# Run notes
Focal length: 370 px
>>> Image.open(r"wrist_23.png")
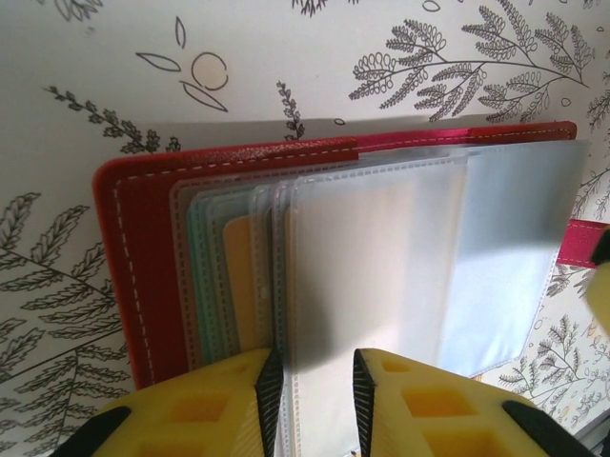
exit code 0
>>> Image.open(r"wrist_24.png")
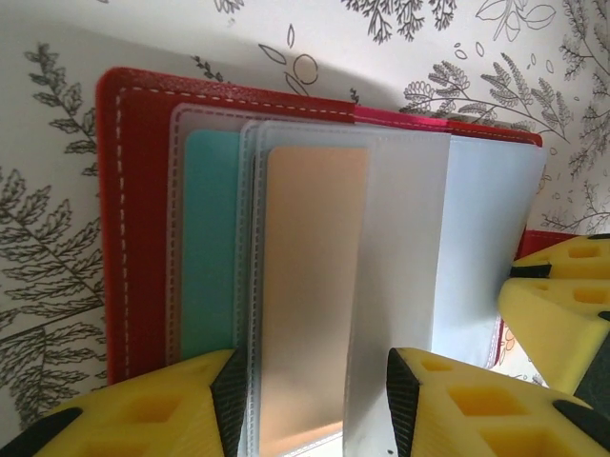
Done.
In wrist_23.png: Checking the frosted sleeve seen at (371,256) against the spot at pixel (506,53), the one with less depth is the frosted sleeve seen at (371,256).
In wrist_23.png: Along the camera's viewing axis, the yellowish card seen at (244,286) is 8 cm out.
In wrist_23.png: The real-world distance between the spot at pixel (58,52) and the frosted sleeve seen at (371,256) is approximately 8 cm.
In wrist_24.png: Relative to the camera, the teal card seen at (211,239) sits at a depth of 8 cm.
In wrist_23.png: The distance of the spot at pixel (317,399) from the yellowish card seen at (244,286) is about 4 cm.
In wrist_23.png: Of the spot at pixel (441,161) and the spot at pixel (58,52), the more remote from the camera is the spot at pixel (441,161).
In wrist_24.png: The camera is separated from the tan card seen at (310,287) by 9 cm.
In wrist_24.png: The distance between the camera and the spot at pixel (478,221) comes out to 13 cm.
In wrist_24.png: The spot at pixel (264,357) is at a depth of 9 cm.
